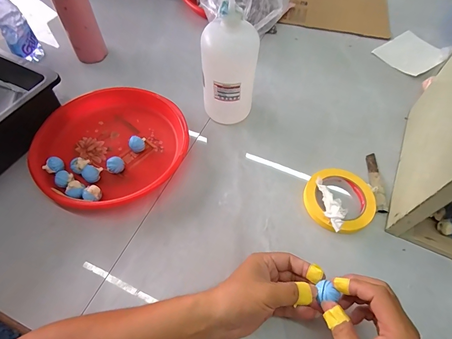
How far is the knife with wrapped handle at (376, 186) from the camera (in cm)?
49.6
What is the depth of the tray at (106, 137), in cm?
51.2
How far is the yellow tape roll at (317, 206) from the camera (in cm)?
46.9
